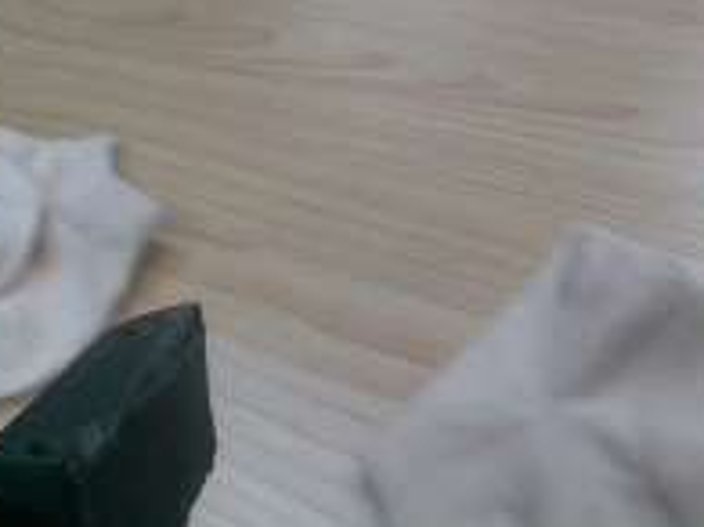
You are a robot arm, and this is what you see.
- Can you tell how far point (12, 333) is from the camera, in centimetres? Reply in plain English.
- Point (12, 333) has a depth from the camera of 22.1 centimetres.
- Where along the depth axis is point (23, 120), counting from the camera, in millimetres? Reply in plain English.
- In this image, the depth of point (23, 120) is roughly 285 millimetres.
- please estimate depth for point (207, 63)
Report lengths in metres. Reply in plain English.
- The z-distance from the camera to point (207, 63) is 0.293 metres.
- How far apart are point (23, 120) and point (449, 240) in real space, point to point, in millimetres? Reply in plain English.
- Straight-line distance, point (23, 120) to point (449, 240): 161 millimetres.
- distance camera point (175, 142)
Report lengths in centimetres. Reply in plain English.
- The estimated depth of point (175, 142) from the camera is 26.5 centimetres.
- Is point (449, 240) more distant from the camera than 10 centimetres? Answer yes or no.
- yes
